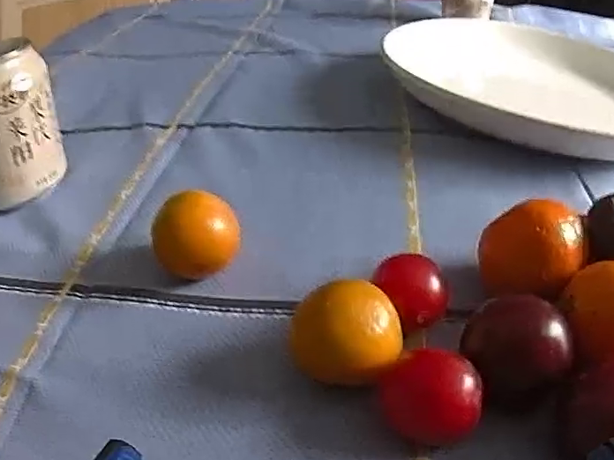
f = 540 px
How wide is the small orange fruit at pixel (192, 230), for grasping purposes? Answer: approx. 1.5 inches
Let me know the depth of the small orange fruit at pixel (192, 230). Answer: approx. 8.4 inches
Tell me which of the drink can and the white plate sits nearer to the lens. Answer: the drink can
